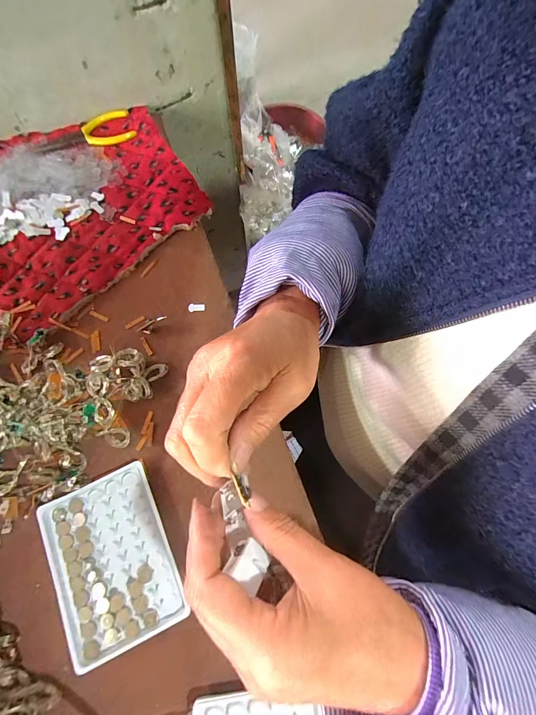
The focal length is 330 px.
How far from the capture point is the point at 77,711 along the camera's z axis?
25.1cm

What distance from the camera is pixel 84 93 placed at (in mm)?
410

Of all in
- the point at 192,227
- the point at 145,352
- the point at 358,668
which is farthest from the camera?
the point at 192,227

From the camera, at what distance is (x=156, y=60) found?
41.1 centimetres

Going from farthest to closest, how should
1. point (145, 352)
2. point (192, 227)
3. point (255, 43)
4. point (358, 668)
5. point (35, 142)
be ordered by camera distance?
point (255, 43), point (35, 142), point (192, 227), point (145, 352), point (358, 668)

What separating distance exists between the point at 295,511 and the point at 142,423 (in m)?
0.164

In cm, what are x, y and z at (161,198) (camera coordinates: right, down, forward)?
(-12.5, -18.6, 38.6)

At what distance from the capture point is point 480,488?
205 millimetres

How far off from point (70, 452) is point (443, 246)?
1.124ft

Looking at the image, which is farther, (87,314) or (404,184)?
(87,314)

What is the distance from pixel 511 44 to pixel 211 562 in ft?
0.963

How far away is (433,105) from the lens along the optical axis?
0.612 ft

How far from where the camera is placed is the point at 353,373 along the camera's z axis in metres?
0.363

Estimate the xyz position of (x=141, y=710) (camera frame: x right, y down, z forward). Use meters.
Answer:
(-0.097, 0.269, 0.251)

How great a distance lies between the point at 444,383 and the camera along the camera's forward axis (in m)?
0.245

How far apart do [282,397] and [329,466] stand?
0.403 metres

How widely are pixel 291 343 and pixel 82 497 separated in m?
0.242

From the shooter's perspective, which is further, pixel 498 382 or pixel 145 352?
pixel 145 352

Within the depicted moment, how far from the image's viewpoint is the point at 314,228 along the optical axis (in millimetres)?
265

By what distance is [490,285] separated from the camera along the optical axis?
0.197 metres

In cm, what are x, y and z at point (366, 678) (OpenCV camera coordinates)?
(4.4, 14.5, 14.9)

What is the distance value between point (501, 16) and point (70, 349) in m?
0.394
